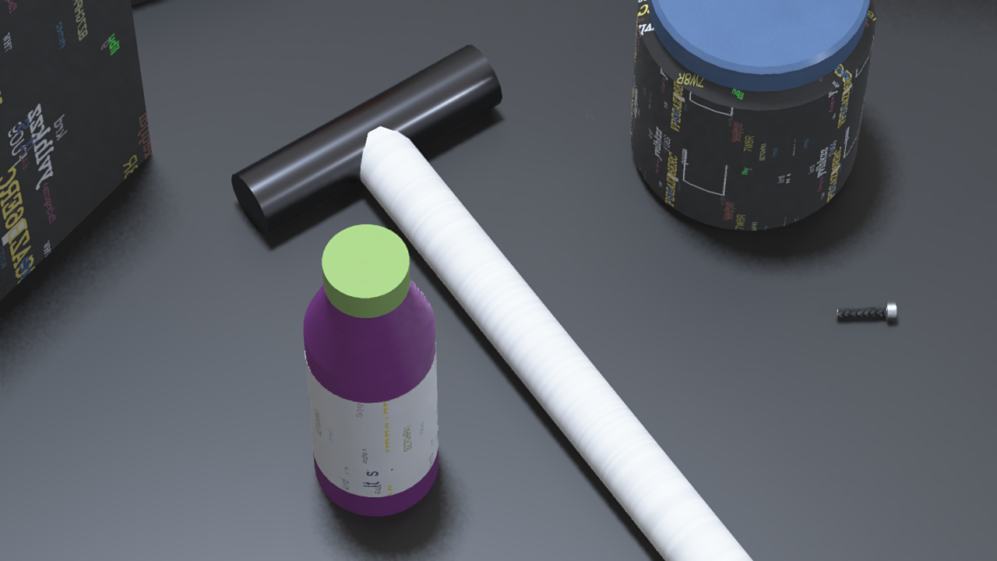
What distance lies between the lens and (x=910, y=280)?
4.579 feet

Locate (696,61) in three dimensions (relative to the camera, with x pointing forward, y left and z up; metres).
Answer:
(1.326, -0.073, 0.080)

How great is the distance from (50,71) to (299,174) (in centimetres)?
11.8

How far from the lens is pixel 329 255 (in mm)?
1235

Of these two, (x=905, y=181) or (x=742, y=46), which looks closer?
(x=742, y=46)

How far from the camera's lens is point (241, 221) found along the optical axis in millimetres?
1410

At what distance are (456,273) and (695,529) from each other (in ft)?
0.469

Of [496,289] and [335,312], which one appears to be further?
[496,289]

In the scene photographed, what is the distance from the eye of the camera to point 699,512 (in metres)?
1.313

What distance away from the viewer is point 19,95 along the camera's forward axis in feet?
4.301

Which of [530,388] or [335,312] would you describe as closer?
[335,312]

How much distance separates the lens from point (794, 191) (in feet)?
4.538

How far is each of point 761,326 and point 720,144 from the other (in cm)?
7.7

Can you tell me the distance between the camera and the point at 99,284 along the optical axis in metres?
1.394

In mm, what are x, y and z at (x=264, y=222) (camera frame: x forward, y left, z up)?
(1392, 91, 22)

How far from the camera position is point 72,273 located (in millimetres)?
1396

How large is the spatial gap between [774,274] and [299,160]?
19.0 cm
